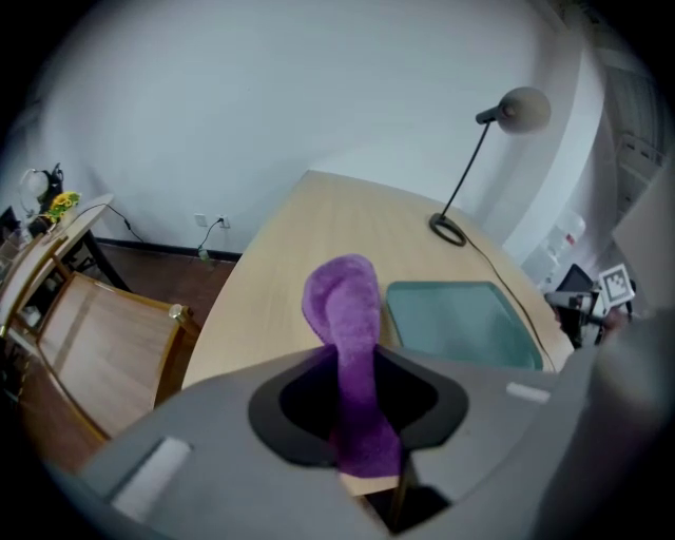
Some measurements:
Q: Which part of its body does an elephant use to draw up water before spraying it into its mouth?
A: An elephant uses its trunk to draw up water.
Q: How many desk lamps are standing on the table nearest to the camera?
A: There is one desk lamp on the table.
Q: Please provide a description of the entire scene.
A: A gripper holds a piece of purple fabric above a light wooden table, on which a green tray and a desk lamp rest. To the left are a wooden chair and another table bearing several items, including yellow flowers. A pale wall stands behind the furniture, and the floor is a dark reddish brown.
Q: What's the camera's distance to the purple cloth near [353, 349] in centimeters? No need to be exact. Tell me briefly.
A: Looks like 10cm.
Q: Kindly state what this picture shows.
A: The picture shows a wide-angle view from a gripper holding purple fabric over a wooden table in an indoor room.
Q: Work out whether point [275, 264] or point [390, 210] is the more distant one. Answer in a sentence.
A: That would be point [390, 210].
